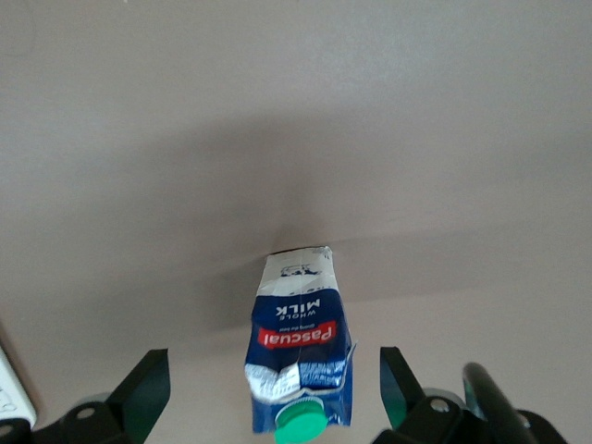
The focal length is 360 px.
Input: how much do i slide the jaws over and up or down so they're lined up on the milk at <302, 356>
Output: Right by 14 mm, down by 31 mm
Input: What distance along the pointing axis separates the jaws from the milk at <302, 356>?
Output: About 59 mm
